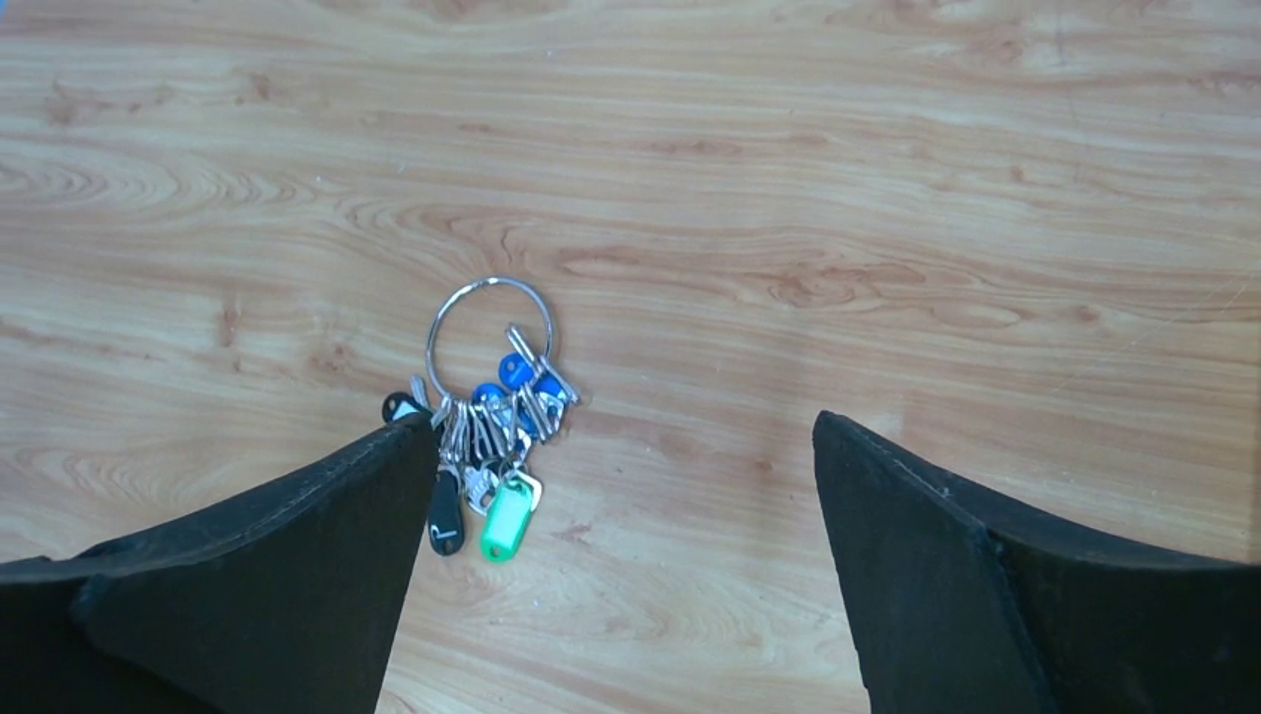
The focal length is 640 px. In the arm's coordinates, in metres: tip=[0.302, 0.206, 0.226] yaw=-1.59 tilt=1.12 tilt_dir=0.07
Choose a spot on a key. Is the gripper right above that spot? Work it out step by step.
Key: pixel (443, 516)
Spot straight below the gripper: (695, 471)
Gap right in the picture ≈ -0.146 m
Gap up in the picture ≈ -0.024 m
Picture right, in the arm's axes = (cos(yaw), sin(yaw)) = (cos(-1.59), sin(-1.59)) = (-0.019, -1.000)
Picture up, in the arm's axes = (-sin(yaw), cos(yaw)) = (1.000, -0.019)
Move = gap right × picture right + gap up × picture up = -0.146 × (-0.019, -1.000) + (-0.024) × (1.000, -0.019) = (-0.021, 0.146) m
Target = tip + move = (0.302, 0.206) + (-0.021, 0.146) = (0.281, 0.352) m
Length of the move = √((-0.021)² + 0.146²) = 0.148 m
Lined up (within 0.02 m)? 0.148 ≥ 0.02, so no
